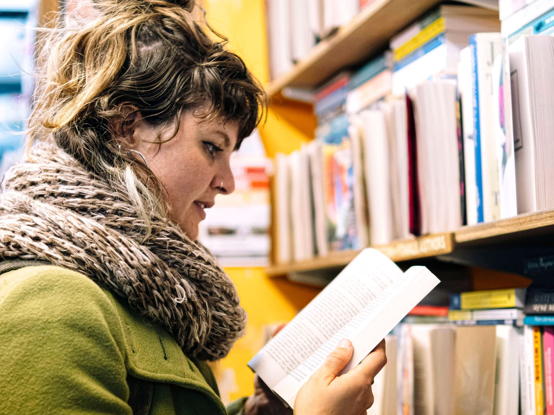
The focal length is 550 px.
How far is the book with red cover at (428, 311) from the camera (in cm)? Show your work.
Edge pixels: (410, 310), (448, 312)
Physical span: about 9.2 cm
Span in the image = sqrt((448 - 410)^2 + (312 - 310)^2) = 38 px
Distance from the camera = focal length * physical span / span in the image = 550 * 9.2 / 38 = 133.2 cm
